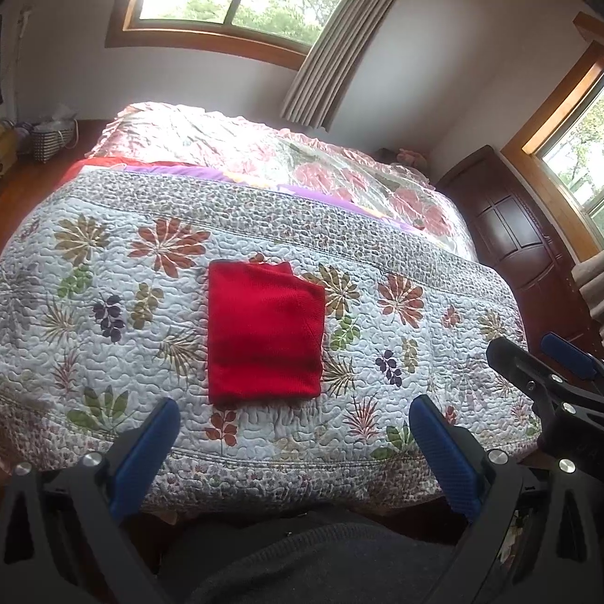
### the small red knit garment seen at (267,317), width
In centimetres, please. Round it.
23

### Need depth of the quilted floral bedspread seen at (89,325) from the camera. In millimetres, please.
407

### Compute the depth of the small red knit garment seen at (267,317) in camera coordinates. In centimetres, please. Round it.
55

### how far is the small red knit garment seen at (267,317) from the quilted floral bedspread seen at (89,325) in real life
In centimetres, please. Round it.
34

